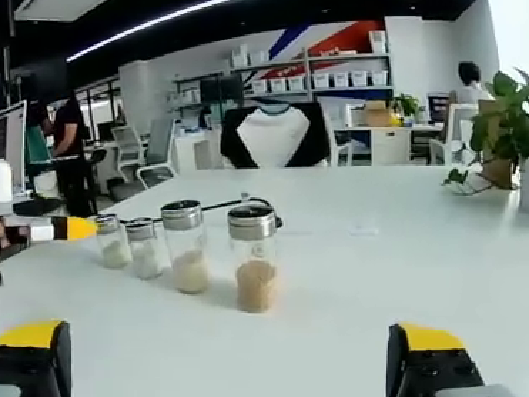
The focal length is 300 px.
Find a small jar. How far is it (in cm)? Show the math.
Location: (183, 217)
Endpoints: (169, 250), (204, 243)
Span in pixels = sqrt((204 - 169)**2 + (250 - 243)**2) = 36 px
True span ~ 4.7 cm
Depth = focal length * true span / span in pixels = 300 * 4.7 / 36 = 39.2 cm
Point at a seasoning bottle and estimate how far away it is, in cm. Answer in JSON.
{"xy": [141, 234], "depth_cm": 43.1}
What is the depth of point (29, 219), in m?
0.322
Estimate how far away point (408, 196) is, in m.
0.655
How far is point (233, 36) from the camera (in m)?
4.977
